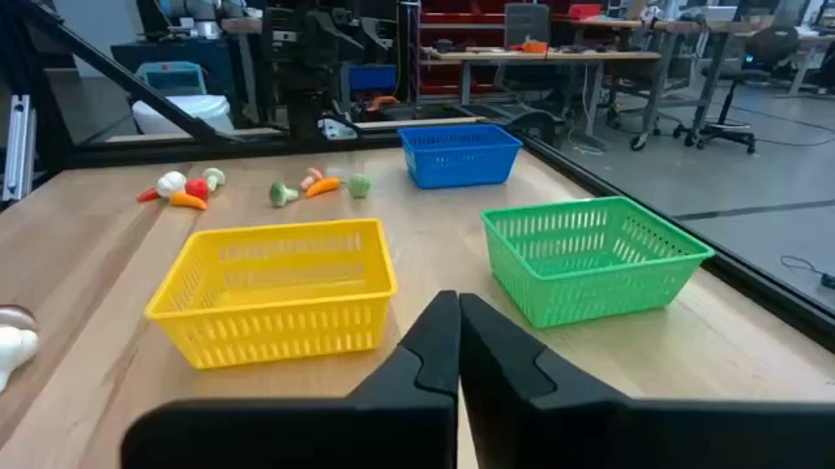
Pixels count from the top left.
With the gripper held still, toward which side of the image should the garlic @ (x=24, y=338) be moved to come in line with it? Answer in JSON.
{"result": "right"}
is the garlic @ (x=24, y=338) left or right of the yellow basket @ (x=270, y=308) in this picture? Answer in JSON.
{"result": "left"}
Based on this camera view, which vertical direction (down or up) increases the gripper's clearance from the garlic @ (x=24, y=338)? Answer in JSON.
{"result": "up"}
